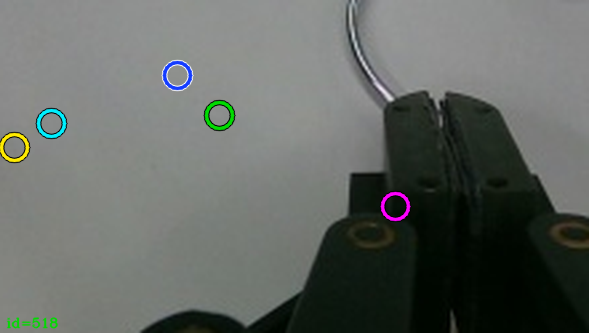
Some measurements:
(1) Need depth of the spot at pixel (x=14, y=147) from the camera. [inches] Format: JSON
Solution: {"estimate_in": 5.2}
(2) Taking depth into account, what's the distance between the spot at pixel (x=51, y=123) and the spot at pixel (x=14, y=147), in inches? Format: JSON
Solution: {"estimate_in": 0.3}
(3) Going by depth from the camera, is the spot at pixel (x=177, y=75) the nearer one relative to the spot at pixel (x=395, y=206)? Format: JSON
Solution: {"estimate": false}
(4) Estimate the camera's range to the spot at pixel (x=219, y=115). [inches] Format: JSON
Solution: {"estimate_in": 4.8}
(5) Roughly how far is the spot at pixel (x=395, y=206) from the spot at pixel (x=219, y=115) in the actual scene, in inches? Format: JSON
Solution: {"estimate_in": 2.3}
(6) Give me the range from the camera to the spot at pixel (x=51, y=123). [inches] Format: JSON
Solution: {"estimate_in": 5.1}
